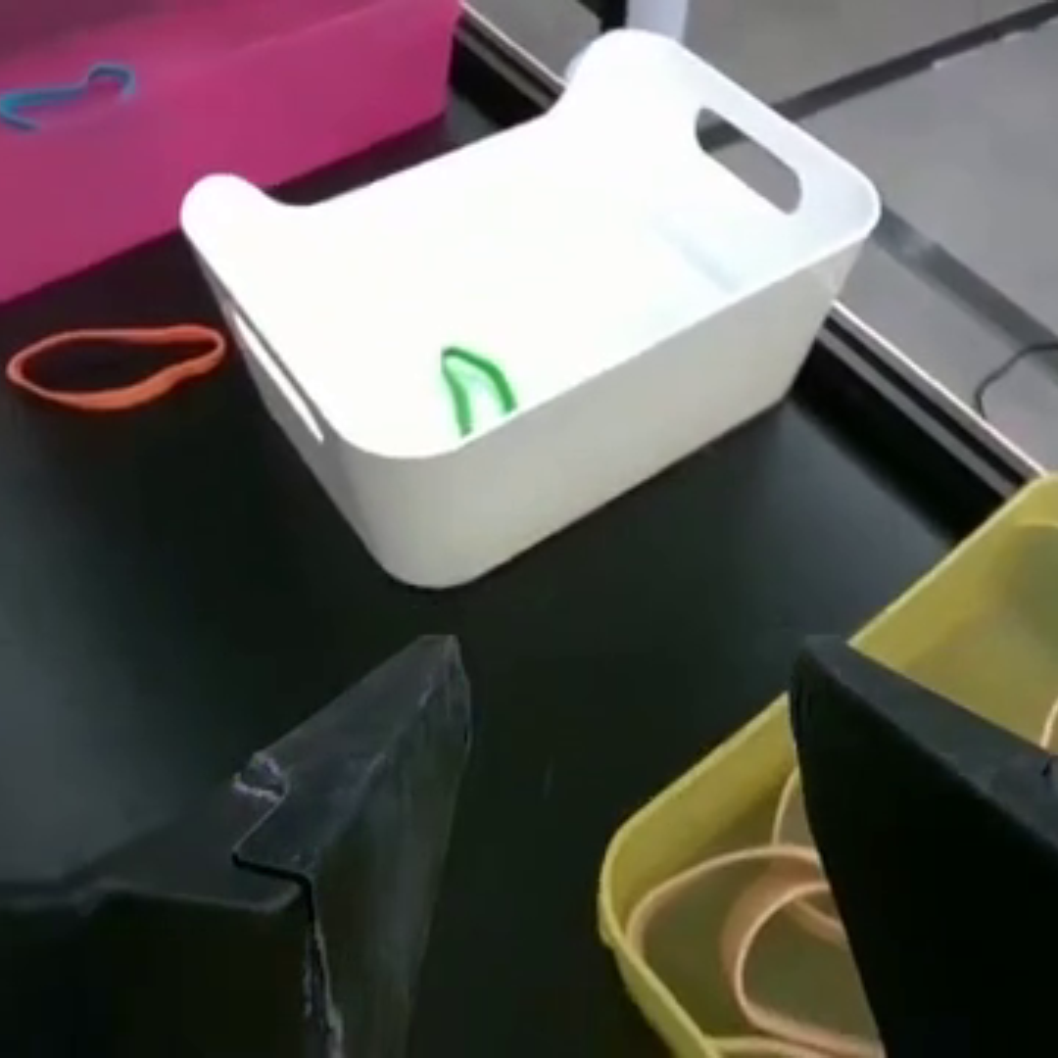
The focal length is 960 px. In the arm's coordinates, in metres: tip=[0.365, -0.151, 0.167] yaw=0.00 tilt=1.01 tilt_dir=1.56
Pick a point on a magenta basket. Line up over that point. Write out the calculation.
Magenta basket: at (280, 83)
Where the gripper would land: (603, 927)
Offset right in the picture ≈ -0.123 m
Offset up in the picture ≈ 0.329 m
Picture right, in the arm's axes = (cos(yaw), sin(yaw)) = (cos(0.00), sin(0.00)) = (1.000, 0.000)
Picture up, in the arm's axes = (-sin(yaw), cos(yaw)) = (0.000, 1.000)
Move = offset right × picture right + offset up × picture up = -0.123 × (1.000, 0.000) + 0.329 × (0.000, 1.000) = (-0.123, 0.329) m
New position = tip + move = (0.365, -0.151) + (-0.123, 0.329) = (0.242, 0.178) m
Distance to move = √((-0.123)² + 0.329²) = 0.351 m
Lined up to begin with (within 0.02 m)? 0.351 ≥ 0.02, so no
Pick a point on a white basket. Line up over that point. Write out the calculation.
White basket: at (568, 251)
Where the gripper would land: (603, 927)
Offset right in the picture ≈ -0.004 m
Offset up in the picture ≈ 0.266 m
Picture right, in the arm's axes = (cos(yaw), sin(yaw)) = (cos(0.00), sin(0.00)) = (1.000, 0.000)
Picture up, in the arm's axes = (-sin(yaw), cos(yaw)) = (0.000, 1.000)
Move = offset right × picture right + offset up × picture up = -0.004 × (1.000, 0.000) + 0.266 × (0.000, 1.000) = (-0.004, 0.266) m
New position = tip + move = (0.365, -0.151) + (-0.004, 0.266) = (0.361, 0.115) m
Distance to move = √((-0.004)² + 0.266²) = 0.266 m
Lined up to begin with (within 0.02 m)? 0.266 ≥ 0.02, so no
